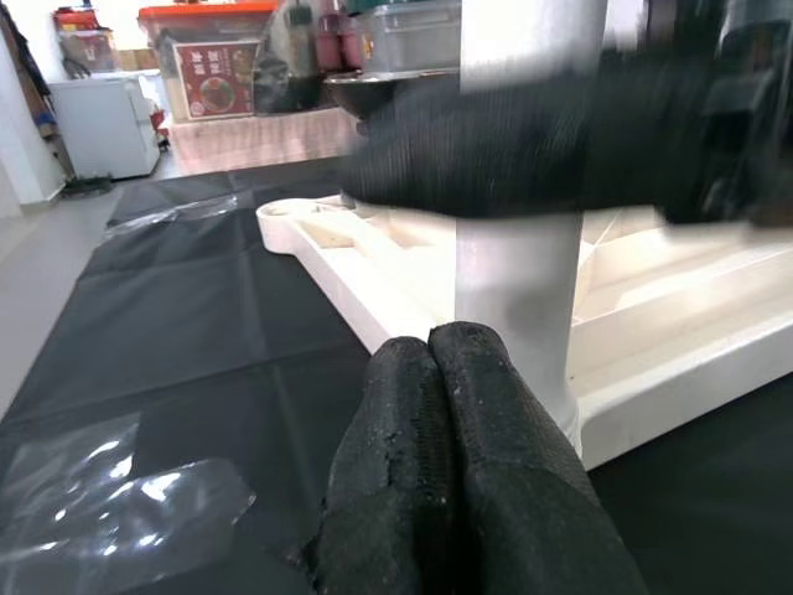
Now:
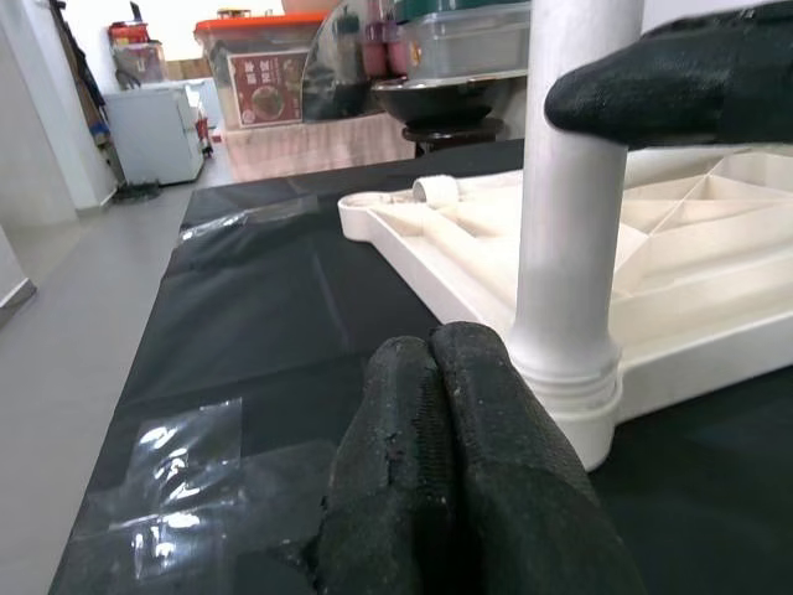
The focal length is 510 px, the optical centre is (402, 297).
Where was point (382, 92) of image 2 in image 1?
[334, 85]
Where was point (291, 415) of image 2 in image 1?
[190, 431]
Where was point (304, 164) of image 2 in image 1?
[256, 158]
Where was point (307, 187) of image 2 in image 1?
[246, 183]
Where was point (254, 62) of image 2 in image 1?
[202, 52]
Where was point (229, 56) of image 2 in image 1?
[175, 45]
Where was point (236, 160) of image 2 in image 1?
[185, 154]
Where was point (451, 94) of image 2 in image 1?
[403, 88]
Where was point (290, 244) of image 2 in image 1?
[220, 243]
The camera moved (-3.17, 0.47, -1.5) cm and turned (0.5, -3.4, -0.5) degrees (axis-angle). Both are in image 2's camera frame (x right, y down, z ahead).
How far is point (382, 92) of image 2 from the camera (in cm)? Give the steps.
Same point in image 1: (334, 85)
Lens distortion: small
With the camera's turn undone = (334, 85) rotated by (-0.5, 3.4, 0.5) degrees = (367, 91)
Disparity in x = 367 - 382 = -15 px
Pixels from centre = 367 - 402 = -35 px
Depth = (focal length * move right - pixels from centre * move ahead) / disparity = (510 * (-3.17) - (-35) * (-1.5)) / (-15) = (-1616.7 - 52.5) / (-15) = -1669.2 / (-15) = 111.3 cm
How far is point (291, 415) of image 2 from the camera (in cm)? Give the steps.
Same point in image 1: (190, 431)
Lens distortion: small
With the camera's turn undone = (190, 431) rotated by (-0.5, 3.4, 0.5) degrees = (223, 431)
Disparity in x = 223 - 291 = -68 px
Pixels from centre = 223 - 402 = -179 px
Depth = (focal length * move right - pixels from centre * move ahead) / disparity = (510 * (-3.17) - (-179) * (-1.5)) / (-68) = (-1616.7 - 268.5) / (-68) = -1885.2 / (-68) = 27.7 cm
